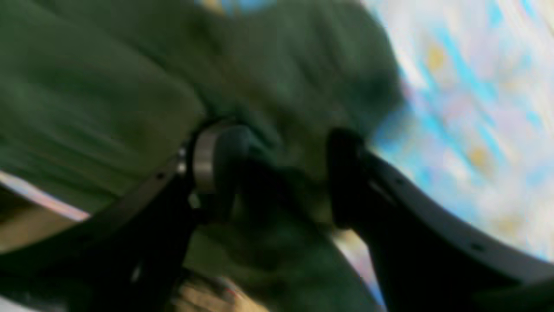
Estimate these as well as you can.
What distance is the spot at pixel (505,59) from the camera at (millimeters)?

about 91 millimeters

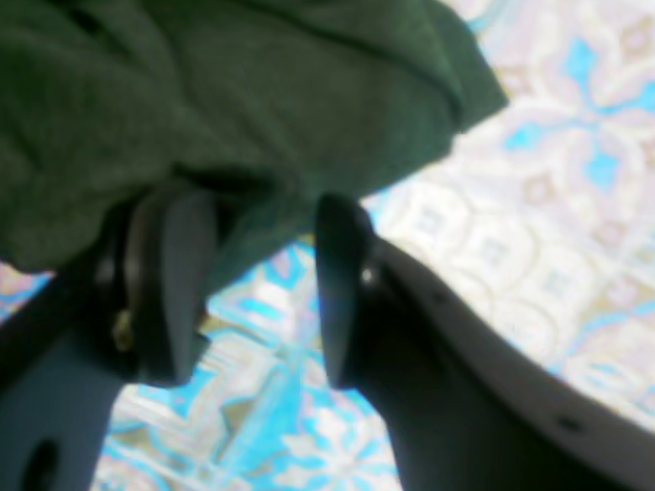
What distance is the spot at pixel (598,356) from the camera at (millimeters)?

about 212 millimeters

